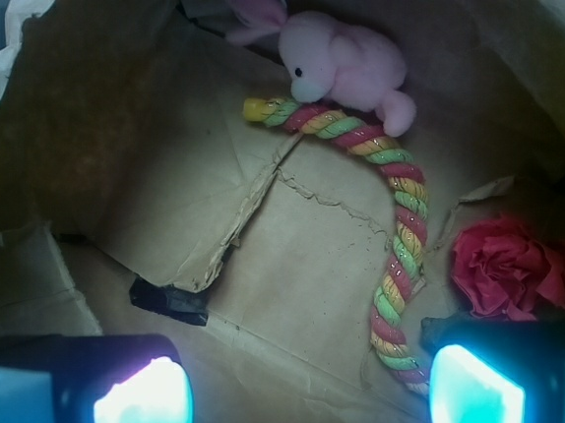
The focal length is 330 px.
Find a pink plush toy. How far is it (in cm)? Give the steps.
Pixel: (338, 61)
Opposite edges: (304, 102), (335, 20)
Span in pixels = sqrt((335 - 304)**2 + (102 - 20)**2) = 88 px
Real span ~ 3.9 cm
Depth = focal length * real span / span in pixels = 330 * 3.9 / 88 = 14.6 cm
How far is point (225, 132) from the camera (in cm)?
19.5
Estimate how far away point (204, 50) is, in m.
0.20
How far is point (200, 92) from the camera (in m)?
0.20
